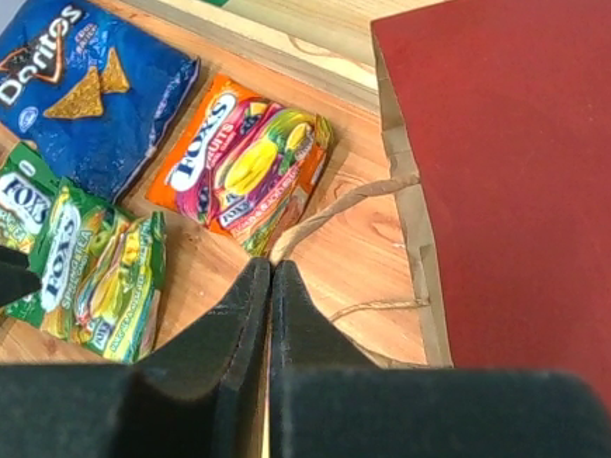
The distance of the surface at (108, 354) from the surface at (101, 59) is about 31.1 centimetres.
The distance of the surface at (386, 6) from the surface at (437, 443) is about 49.0 centimetres.
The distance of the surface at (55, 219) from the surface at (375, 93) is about 30.8 centimetres.
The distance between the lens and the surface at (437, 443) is 3.1 centimetres.
